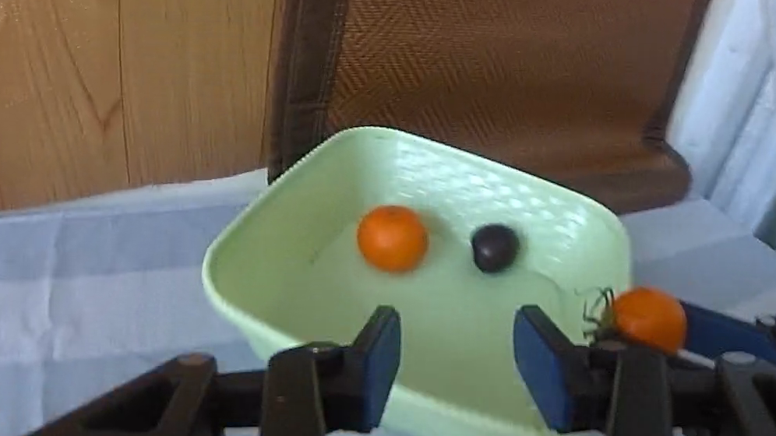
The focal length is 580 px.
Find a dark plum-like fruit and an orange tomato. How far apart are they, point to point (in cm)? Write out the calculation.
Dark plum-like fruit: at (495, 247), depth ≈ 31.5 cm
Orange tomato: at (392, 238), depth ≈ 29.5 cm
Offset across the image ≈ 5.4 cm
Depth offset = 31.5 − 29.5 = 2.0 cm
Straight-line distance = √(offset across the image² + depth offset²) = √(5.4² + 2.0²) = 5.8 cm
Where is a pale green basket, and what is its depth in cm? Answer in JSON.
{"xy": [233, 273], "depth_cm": 23.5}
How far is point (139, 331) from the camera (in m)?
0.24
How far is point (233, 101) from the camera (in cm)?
32.6
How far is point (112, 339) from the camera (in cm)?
22.8
